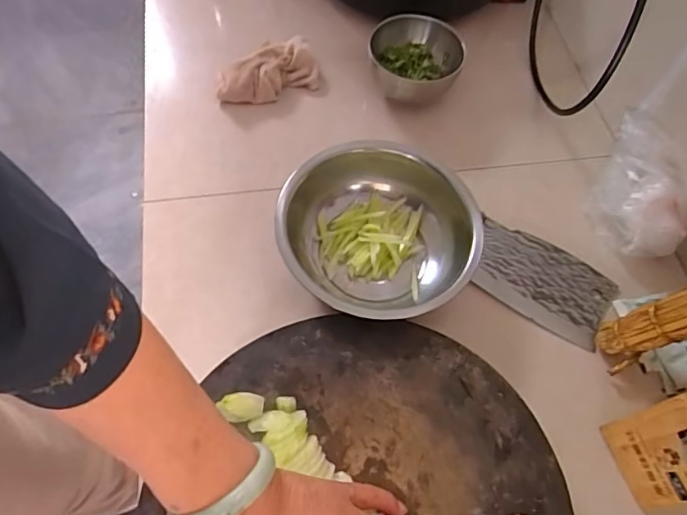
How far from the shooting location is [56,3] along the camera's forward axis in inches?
66.46

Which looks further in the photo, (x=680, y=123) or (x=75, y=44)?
(x=75, y=44)

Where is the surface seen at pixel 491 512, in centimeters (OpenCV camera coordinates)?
(11.7, 20.1, 41.4)

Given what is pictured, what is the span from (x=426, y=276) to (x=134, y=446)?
11.82 inches

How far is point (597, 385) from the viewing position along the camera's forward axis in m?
0.510

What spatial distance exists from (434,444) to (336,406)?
8.8cm

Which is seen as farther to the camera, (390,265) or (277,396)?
(390,265)

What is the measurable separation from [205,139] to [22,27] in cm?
139.0

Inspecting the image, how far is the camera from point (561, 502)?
41.7 cm

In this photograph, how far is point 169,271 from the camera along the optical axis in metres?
0.538

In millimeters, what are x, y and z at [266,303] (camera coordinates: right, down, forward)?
(-78, 47, 532)

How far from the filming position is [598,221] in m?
0.589

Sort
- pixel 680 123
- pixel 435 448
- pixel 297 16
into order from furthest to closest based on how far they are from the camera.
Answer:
pixel 297 16
pixel 680 123
pixel 435 448

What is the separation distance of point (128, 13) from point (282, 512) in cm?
181.3

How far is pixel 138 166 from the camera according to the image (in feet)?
4.510

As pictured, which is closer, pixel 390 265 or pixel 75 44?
pixel 390 265

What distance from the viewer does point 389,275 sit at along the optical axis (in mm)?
554

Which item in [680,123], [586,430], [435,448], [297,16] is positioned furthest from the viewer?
[297,16]

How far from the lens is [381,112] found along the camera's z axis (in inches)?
26.44

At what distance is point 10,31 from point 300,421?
171.8 cm

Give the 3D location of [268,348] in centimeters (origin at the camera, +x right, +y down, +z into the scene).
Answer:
(-6.7, 8.1, 47.0)

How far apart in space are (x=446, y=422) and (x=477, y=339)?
0.373ft

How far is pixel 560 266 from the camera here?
0.563 m
